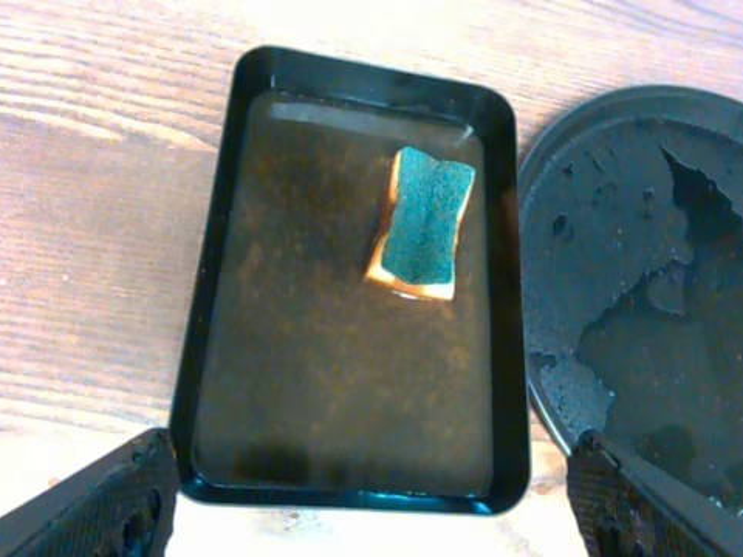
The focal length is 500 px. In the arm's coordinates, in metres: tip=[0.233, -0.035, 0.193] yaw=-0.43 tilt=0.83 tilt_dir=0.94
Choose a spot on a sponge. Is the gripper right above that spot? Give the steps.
Sponge: at (412, 260)
Spot straight below the gripper: (295, 460)
Gap right in the image ≈ 0.061 m
Gap up in the image ≈ 0.116 m
Image right, in the arm's axes = (cos(yaw), sin(yaw)) = (cos(-0.43), sin(-0.43)) = (0.909, -0.417)
Image up, in the arm's axes = (-sin(yaw), cos(yaw)) = (0.417, 0.909)
Move = gap right × image right + gap up × image up = 0.061 × (0.909, -0.417) + 0.116 × (0.417, 0.909) = (0.104, 0.080) m
Target = tip + move = (0.233, -0.035) + (0.104, 0.080) = (0.337, 0.045) m
Distance to move = √(0.104² + 0.080²) = 0.131 m
Lined up (within 0.02 m)? 0.131 ≥ 0.02, so no
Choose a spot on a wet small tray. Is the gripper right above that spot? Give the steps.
Wet small tray: at (350, 395)
Spot straight below the gripper: (295, 460)
Gap right in the image ≈ 0.029 m
Gap up in the image ≈ 0.037 m
Image right, in the arm's axes = (cos(yaw), sin(yaw)) = (cos(-0.43), sin(-0.43)) = (0.909, -0.417)
Image up, in the arm's axes = (-sin(yaw), cos(yaw)) = (0.417, 0.909)
Move = gap right × image right + gap up × image up = 0.029 × (0.909, -0.417) + 0.037 × (0.417, 0.909) = (0.042, 0.022) m
Target = tip + move = (0.233, -0.035) + (0.042, 0.022) = (0.275, -0.013) m
Distance to move = √(0.042² + 0.022²) = 0.047 m
Lined up (within 0.02 m)? 0.047 ≥ 0.02, so no
